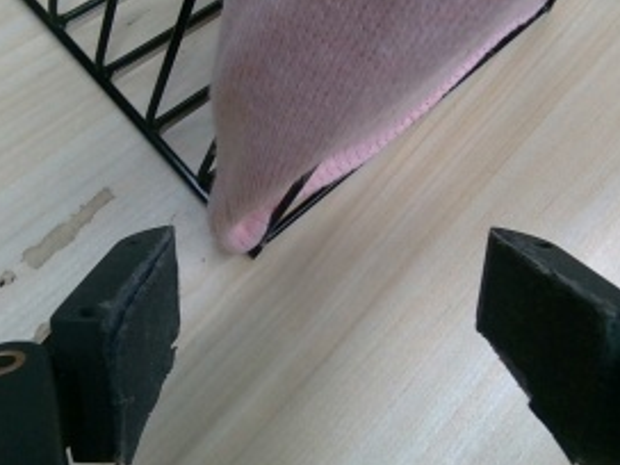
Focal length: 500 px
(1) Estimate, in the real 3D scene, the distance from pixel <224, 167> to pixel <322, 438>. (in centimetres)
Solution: 9.9
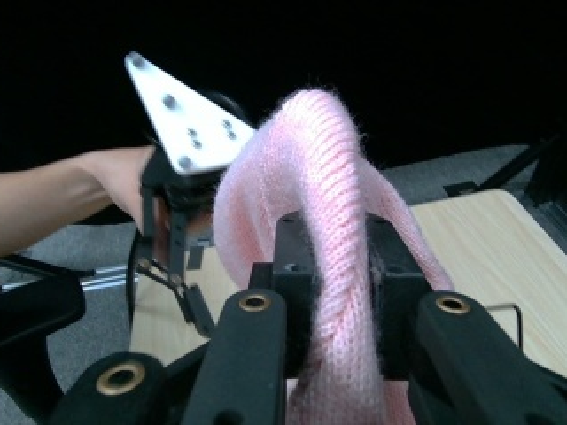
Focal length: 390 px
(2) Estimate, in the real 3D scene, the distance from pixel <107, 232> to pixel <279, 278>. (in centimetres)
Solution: 166.7
